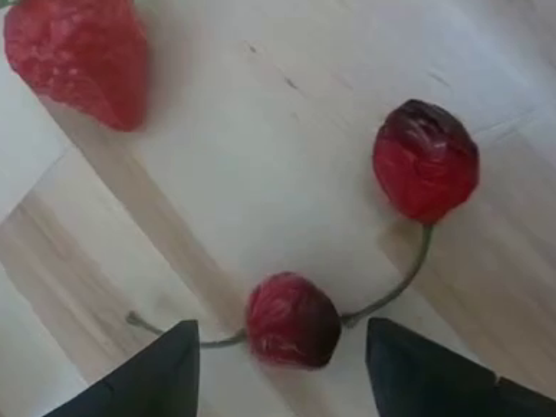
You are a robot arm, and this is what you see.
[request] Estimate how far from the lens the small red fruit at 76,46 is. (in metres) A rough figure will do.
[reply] Roughly 0.10 m from the viewpoint.
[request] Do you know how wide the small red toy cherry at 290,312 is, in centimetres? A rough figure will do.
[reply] Around 2 cm across.
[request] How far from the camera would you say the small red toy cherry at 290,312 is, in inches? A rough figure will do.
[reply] Its depth is about 4 in.
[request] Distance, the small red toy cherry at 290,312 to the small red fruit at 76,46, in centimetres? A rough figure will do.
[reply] approx 7 cm
